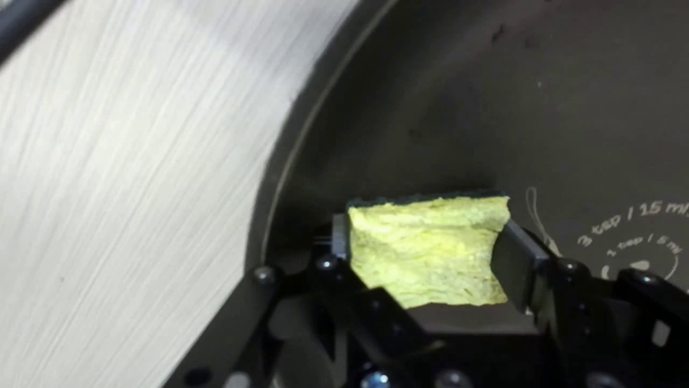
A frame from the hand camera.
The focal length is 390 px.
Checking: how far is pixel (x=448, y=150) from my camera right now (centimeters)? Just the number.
16.1

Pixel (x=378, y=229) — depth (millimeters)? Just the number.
154

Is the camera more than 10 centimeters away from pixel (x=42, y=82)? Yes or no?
yes

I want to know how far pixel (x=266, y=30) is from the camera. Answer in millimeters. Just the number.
149

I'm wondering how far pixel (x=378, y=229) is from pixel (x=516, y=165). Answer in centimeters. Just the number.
6.3

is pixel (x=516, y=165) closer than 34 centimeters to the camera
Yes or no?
yes

